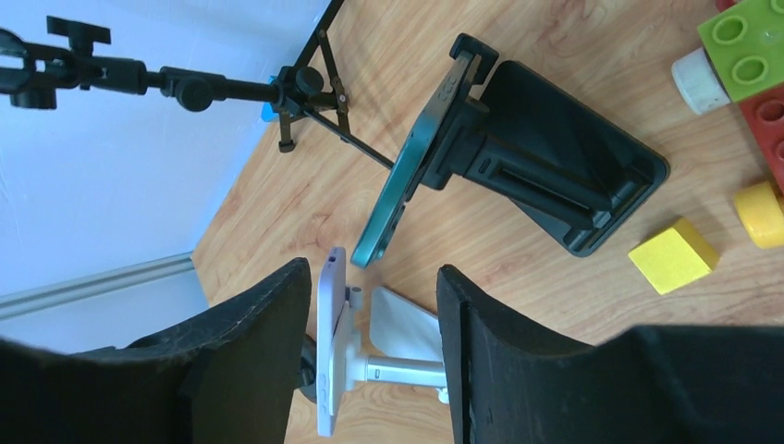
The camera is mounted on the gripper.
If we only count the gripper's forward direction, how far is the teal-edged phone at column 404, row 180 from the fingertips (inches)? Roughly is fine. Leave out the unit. 1
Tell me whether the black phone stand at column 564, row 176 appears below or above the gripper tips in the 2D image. above
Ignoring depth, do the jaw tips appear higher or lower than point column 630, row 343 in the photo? higher
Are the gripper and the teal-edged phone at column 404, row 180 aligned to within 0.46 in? no
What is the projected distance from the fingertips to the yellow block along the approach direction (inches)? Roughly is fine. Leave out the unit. 1
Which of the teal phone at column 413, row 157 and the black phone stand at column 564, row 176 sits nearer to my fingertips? teal phone
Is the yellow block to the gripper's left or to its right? right
